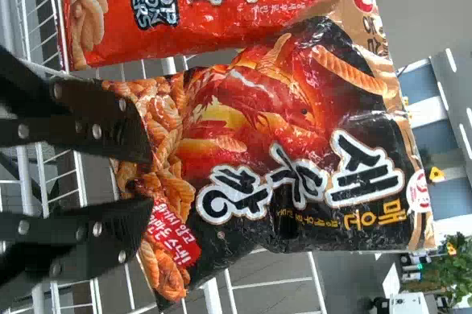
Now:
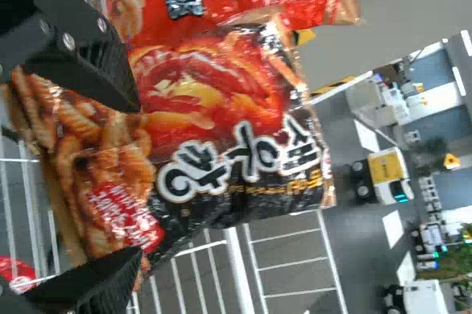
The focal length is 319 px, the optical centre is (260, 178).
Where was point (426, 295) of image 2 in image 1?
[411, 307]
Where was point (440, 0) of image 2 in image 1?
[427, 17]
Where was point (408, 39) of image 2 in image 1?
[396, 55]
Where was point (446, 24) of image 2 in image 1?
[433, 41]
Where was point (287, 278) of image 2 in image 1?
[270, 304]
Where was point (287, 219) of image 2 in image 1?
hidden
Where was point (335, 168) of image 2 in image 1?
hidden
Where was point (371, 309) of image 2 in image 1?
out of view
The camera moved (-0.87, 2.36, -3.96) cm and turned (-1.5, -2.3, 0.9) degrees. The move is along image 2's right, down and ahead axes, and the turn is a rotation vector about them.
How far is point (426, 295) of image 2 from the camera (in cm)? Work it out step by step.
Same point in image 1: (411, 307)
Lens distortion: small
Corrected for the turn = (411, 307) rotated by (1.5, 2.3, -0.9) degrees = (427, 297)
Shift in y = 297 − 295 = 2 px, too small to triangulate
Depth ≈ 377.3 cm
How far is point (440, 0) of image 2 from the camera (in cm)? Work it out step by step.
Same point in image 1: (427, 17)
Lens distortion: small
Corrected for the turn = (427, 17) rotated by (1.5, 2.3, -0.9) degrees = (443, 0)
Shift in x = 443 − 440 = 3 px, too small to triangulate
Depth ≈ 141.1 cm
